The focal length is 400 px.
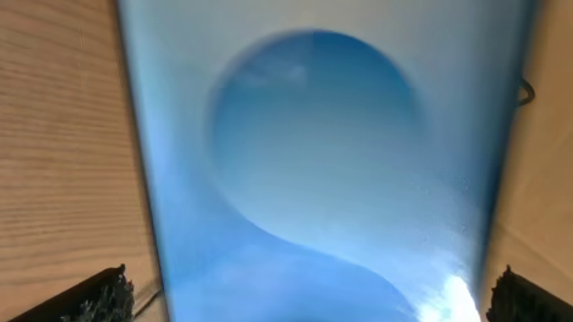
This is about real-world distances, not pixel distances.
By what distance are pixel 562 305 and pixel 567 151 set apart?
2.300ft

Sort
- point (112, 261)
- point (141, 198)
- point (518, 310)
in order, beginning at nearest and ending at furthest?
1. point (518, 310)
2. point (141, 198)
3. point (112, 261)

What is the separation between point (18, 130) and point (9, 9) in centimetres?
5.2

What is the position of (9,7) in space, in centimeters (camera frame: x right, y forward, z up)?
(-9.3, 13.9, 5.2)

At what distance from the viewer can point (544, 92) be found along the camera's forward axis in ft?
2.147

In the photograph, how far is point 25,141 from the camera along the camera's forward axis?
0.574 feet

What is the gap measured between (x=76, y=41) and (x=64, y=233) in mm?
115

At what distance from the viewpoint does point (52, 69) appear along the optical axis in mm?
162

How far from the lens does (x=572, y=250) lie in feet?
2.023

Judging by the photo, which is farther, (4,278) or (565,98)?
(565,98)

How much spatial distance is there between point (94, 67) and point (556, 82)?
72.7 centimetres

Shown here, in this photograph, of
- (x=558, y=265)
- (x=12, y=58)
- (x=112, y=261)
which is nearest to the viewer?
(x=12, y=58)

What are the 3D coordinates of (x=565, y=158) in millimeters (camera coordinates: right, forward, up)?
(469, 631, 4)

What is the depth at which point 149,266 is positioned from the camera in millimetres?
309

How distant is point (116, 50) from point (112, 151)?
5.7 centimetres

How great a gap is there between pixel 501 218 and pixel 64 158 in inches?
27.30

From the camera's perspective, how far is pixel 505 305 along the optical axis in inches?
3.44

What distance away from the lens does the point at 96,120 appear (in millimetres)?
192

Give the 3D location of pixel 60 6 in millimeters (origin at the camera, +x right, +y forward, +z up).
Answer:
(-82, 150, 57)

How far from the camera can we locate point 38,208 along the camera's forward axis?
0.668ft

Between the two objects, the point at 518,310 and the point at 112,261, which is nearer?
the point at 518,310

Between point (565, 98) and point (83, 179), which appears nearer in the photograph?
point (83, 179)

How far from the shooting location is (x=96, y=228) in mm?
241
